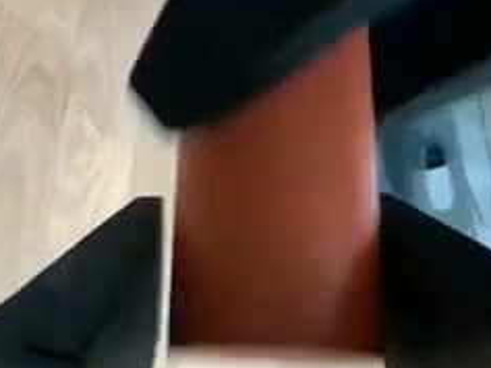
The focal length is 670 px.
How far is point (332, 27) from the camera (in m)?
0.08
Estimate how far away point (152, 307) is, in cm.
9.1
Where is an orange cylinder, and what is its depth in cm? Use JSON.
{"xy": [276, 244], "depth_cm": 8.3}
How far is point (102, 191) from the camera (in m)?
0.30
